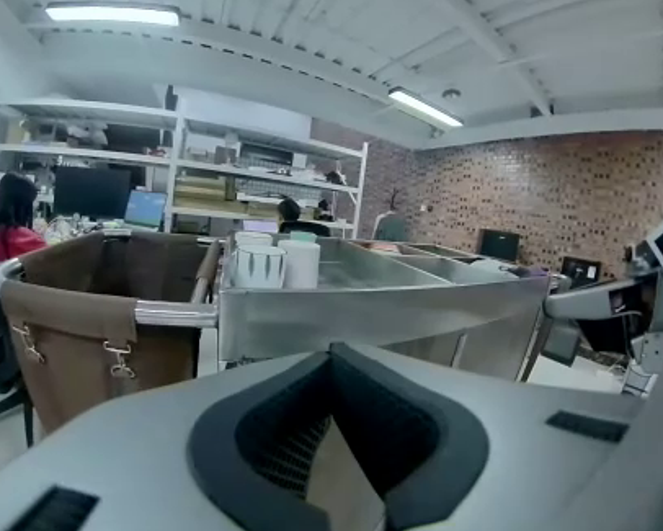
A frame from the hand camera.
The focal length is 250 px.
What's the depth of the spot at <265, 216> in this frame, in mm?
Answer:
2242 millimetres
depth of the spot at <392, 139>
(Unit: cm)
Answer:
359.1 centimetres
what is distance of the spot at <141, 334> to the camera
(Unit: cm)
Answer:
22.3 centimetres
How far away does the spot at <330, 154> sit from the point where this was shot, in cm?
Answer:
269.1 centimetres
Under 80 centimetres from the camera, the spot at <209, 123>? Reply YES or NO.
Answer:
NO
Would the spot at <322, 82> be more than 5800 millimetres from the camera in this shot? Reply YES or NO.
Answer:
NO
